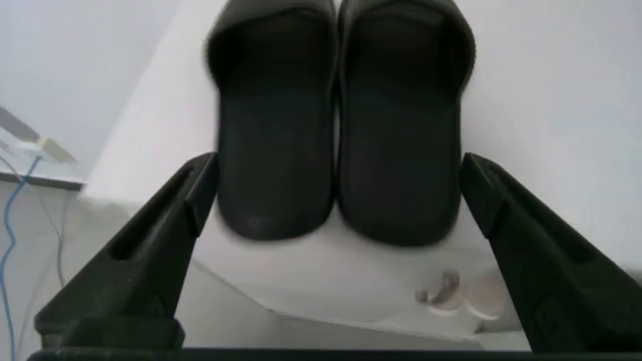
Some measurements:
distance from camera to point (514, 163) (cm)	19.6
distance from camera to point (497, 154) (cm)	20.1
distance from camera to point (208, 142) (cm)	21.8
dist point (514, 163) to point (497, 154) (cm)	1.1
